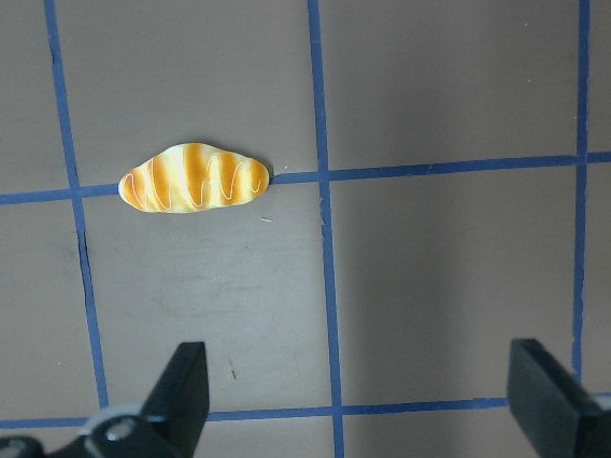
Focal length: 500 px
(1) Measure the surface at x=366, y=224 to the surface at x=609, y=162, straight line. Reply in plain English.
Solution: The vector from the surface at x=366, y=224 to the surface at x=609, y=162 has a length of 226 mm.
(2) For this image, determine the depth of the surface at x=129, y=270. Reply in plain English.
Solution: The camera is separated from the surface at x=129, y=270 by 488 mm.
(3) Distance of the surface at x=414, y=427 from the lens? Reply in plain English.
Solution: The distance from the camera to the surface at x=414, y=427 is 499 mm.
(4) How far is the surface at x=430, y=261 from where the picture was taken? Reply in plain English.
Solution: From where the picture was taken, the surface at x=430, y=261 is about 470 mm away.
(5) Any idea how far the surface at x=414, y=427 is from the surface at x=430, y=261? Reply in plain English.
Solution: A straight line from the surface at x=414, y=427 to the surface at x=430, y=261 would be 170 mm long.
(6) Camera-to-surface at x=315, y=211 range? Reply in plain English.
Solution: The surface at x=315, y=211 has a depth from the camera of 468 mm.
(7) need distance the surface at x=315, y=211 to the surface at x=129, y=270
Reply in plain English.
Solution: A straight line from the surface at x=315, y=211 to the surface at x=129, y=270 would be 188 mm long.
